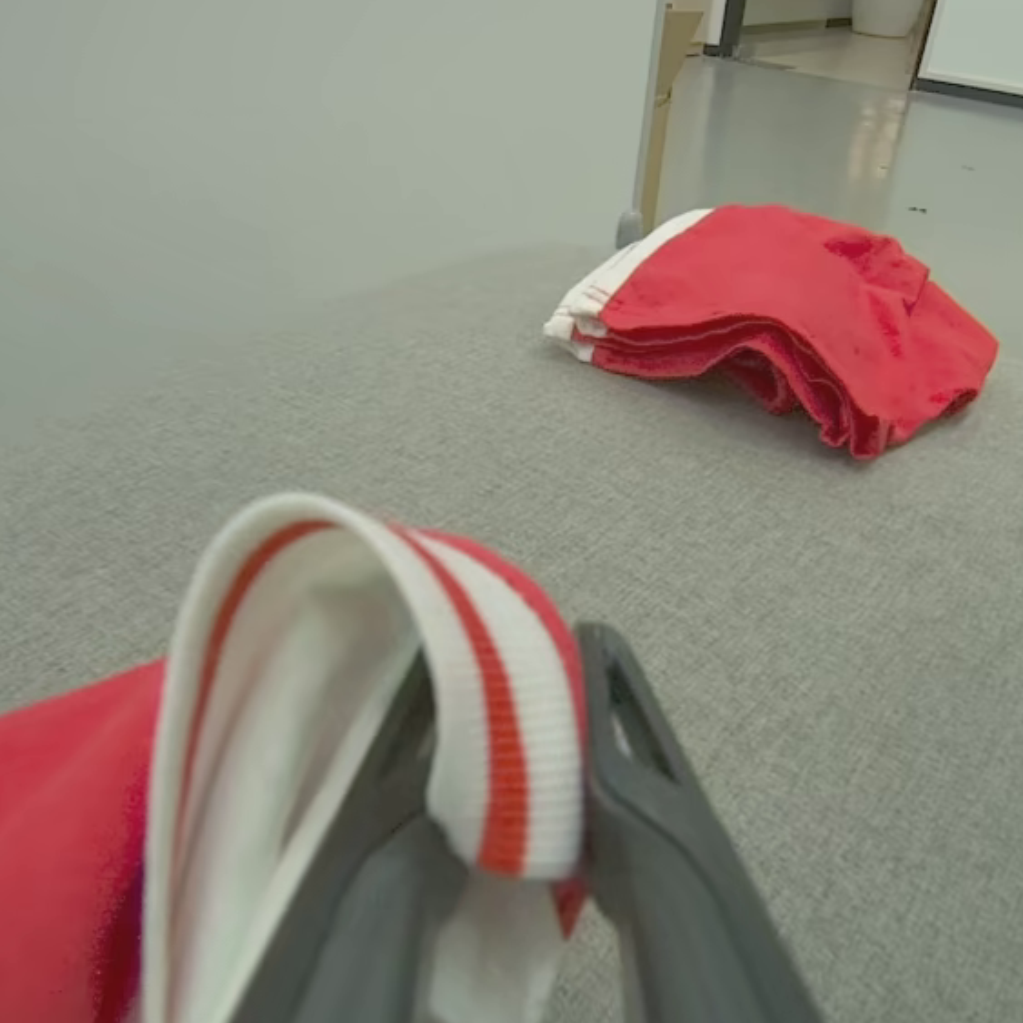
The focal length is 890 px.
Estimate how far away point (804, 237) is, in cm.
39.9
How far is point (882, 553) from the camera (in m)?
0.291
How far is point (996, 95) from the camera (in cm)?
280.3
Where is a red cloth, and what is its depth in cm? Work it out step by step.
Pixel: (784, 300)
Endpoints: (640, 265), (979, 384)
Size in the image = sqrt((979 - 640)^2 + (384 - 265)^2) = 359 px
Physical size: about 15.0 cm
Distance = focal length * physical size / size in the image = 890 * 15.0 / 359 = 37.2 cm
